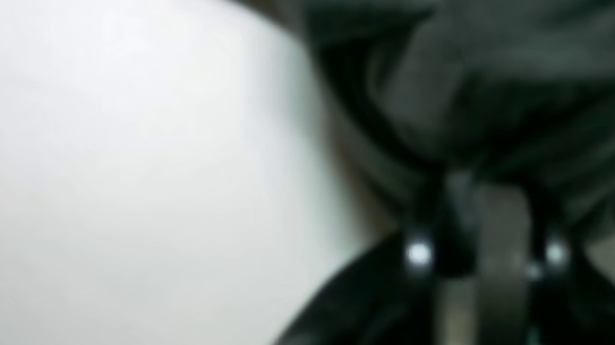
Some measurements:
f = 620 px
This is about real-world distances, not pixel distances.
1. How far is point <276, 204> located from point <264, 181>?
roughly 0.5 cm
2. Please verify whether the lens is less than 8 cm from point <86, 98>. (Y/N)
N
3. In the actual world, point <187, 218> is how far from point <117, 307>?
roughly 2.1 cm
